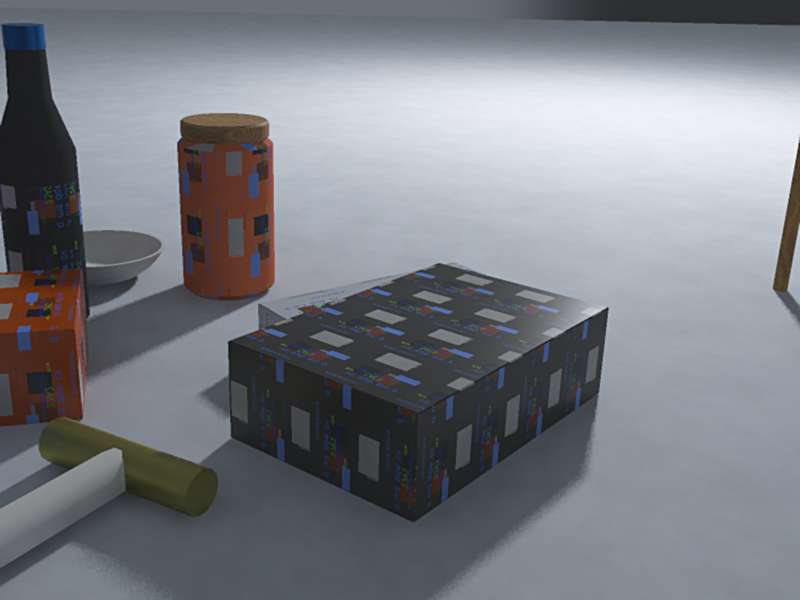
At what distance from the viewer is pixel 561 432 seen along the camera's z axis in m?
0.611

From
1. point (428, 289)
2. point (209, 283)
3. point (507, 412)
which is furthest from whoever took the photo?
point (209, 283)

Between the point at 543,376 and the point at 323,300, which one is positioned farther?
the point at 323,300

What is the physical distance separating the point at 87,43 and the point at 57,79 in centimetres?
92.8

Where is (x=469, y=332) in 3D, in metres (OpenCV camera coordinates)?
(0.044, 0.020, 0.592)

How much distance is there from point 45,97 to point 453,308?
34.9 centimetres

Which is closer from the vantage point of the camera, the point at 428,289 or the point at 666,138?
the point at 428,289

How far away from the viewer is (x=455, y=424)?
0.516 m

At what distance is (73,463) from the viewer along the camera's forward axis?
0.530 m

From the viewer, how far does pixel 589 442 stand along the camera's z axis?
1.966 feet

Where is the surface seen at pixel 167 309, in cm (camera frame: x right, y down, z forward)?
(-19.7, 0.8, 79.7)

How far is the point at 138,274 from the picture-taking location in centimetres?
85.8

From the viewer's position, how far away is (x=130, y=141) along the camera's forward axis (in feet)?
4.895

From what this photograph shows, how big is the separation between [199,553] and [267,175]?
0.404m

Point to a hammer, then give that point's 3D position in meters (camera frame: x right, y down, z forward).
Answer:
(98,483), at (-0.159, 0.097, 0.497)

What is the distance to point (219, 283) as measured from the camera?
81.0 centimetres

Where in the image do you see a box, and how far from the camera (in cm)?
(415,382), 51.9 cm

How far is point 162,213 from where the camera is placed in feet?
3.571

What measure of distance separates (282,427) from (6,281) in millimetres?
251
